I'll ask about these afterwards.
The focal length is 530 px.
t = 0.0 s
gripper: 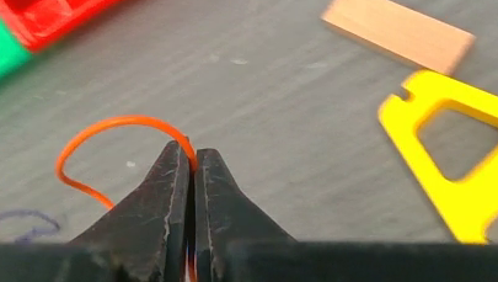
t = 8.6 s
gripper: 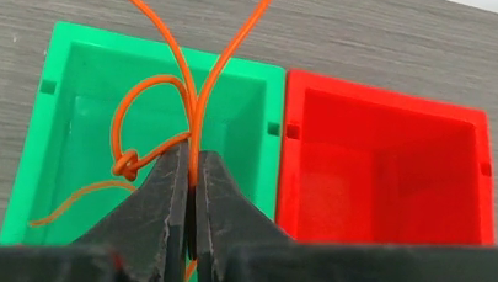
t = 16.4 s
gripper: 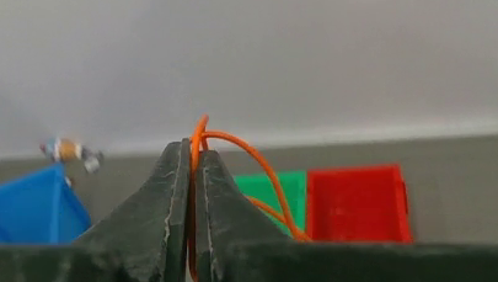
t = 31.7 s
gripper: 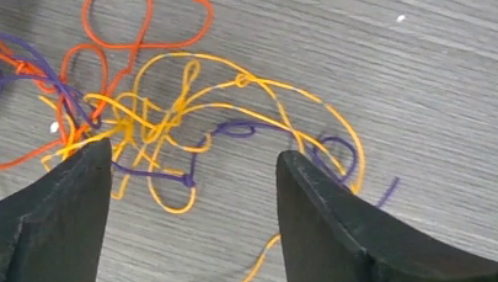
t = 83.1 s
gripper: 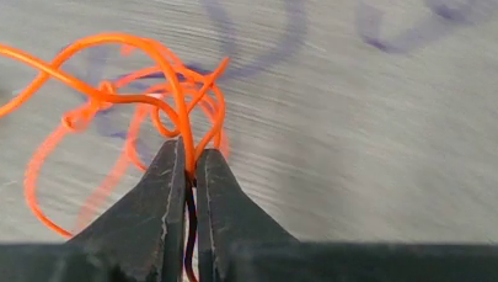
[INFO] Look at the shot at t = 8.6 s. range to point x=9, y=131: 0.306 metres.
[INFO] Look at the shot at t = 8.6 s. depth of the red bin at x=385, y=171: 0.367 metres.
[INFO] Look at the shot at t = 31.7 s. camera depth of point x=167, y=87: 0.251 metres.
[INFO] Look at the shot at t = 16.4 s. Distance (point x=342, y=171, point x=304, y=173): 0.051 metres.
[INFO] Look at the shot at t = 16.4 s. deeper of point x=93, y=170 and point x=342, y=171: Point x=93, y=170.
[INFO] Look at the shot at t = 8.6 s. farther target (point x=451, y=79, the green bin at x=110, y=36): Point x=451, y=79.
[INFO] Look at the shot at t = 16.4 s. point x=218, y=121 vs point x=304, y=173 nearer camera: Point x=304, y=173.
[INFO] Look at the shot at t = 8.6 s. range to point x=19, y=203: 0.225 metres.
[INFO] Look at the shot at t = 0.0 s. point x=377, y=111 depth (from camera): 0.288 metres.
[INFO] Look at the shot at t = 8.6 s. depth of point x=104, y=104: 0.321 metres.
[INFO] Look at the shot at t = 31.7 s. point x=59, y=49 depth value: 0.245 metres.
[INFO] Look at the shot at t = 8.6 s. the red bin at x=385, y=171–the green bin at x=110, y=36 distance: 0.207 metres.
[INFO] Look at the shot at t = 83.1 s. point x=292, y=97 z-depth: 0.239 metres.
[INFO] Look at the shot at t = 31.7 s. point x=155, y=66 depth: 0.249 metres.
